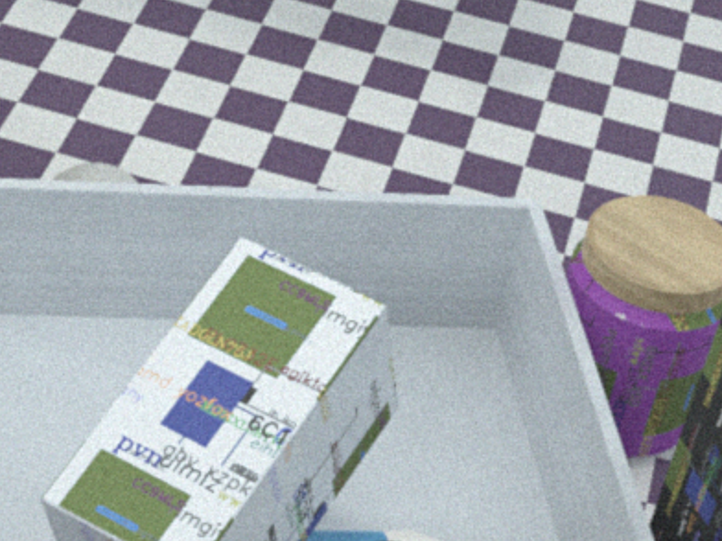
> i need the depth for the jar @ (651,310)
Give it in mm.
1008 millimetres
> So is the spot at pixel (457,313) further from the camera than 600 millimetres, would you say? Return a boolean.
True
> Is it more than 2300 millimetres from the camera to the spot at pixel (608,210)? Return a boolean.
False
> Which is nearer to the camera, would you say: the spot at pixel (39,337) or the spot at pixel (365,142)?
The spot at pixel (39,337)
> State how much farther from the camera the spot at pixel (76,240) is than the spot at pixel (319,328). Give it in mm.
169 millimetres
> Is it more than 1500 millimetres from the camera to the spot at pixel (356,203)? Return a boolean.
False
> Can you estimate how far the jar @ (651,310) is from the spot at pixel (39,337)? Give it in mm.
268 millimetres
